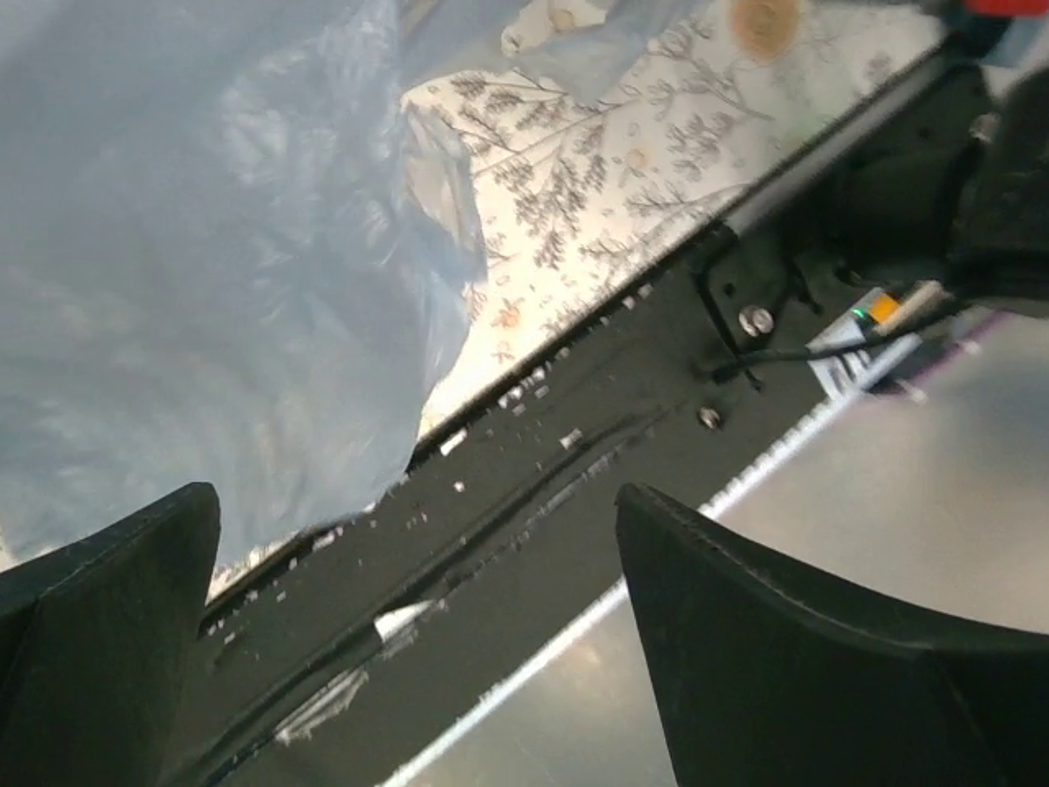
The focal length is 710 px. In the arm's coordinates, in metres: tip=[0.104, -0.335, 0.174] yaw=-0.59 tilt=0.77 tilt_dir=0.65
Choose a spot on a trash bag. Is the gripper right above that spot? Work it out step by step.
Trash bag: at (107, 233)
Spot straight below the gripper: (313, 389)
Gap right in the image ≈ -0.078 m
Gap up in the image ≈ 0.064 m
Image right, in the arm's axes = (cos(yaw), sin(yaw)) = (cos(-0.59), sin(-0.59)) = (0.831, -0.556)
Image up, in the arm's axes = (-sin(yaw), cos(yaw)) = (0.556, 0.831)
Move = gap right · image right + gap up · image up = -0.078 · (0.831, -0.556) + 0.064 · (0.556, 0.831) = (-0.029, 0.097) m
Target = tip + move = (0.104, -0.335) + (-0.029, 0.097) = (0.075, -0.238) m
Length of the move = √((-0.029)² + 0.097²) = 0.101 m
Lined up (within 0.02 m)? 0.101 ≥ 0.02, so no
